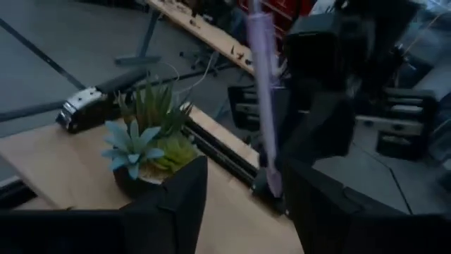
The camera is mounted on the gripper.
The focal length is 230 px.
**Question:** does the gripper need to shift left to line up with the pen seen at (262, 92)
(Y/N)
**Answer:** N

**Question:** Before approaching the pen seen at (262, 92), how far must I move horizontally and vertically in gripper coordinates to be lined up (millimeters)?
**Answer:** right 11 millimeters, up 30 millimeters

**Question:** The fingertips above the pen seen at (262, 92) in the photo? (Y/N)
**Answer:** N

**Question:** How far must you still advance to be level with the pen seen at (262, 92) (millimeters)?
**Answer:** 38 millimeters

